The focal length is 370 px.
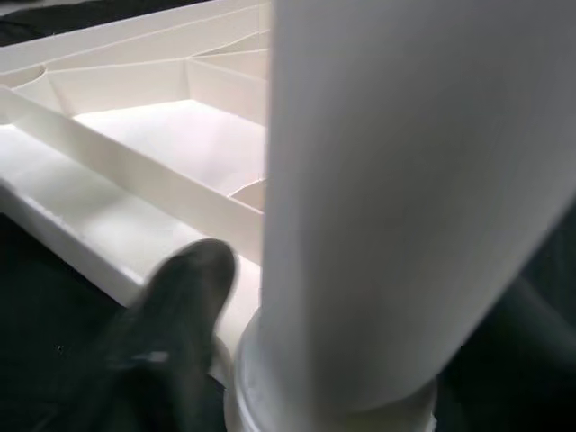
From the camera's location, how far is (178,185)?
16.9cm

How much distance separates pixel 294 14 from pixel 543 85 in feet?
0.102

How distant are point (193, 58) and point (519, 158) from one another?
0.997ft

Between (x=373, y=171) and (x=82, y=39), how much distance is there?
0.311 metres

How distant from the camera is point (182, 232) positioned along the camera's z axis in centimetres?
17.7

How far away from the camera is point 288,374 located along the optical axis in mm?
65

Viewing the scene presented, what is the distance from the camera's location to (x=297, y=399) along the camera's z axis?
2.58 inches

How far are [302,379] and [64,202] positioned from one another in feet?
0.585

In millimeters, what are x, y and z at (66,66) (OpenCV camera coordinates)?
(-161, -106, 264)

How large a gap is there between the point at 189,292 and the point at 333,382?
0.031 metres

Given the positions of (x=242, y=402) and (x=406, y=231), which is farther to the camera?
(x=242, y=402)

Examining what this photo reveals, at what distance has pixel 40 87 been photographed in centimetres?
24.9

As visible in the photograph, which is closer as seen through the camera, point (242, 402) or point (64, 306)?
point (242, 402)

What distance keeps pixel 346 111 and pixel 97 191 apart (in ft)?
0.620

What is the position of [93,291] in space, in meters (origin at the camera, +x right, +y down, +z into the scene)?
(-0.082, 0.034, 0.154)

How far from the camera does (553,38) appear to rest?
0.128 ft

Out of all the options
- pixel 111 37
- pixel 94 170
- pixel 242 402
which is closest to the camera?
pixel 242 402

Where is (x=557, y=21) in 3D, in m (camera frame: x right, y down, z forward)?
(0.028, -0.020, 0.038)

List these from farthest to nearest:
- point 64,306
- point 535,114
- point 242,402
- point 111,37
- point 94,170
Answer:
1. point 111,37
2. point 94,170
3. point 64,306
4. point 242,402
5. point 535,114

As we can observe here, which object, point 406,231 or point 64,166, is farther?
point 64,166

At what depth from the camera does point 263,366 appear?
0.070 metres

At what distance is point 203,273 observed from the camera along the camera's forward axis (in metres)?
0.075

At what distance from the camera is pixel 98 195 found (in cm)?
19.7
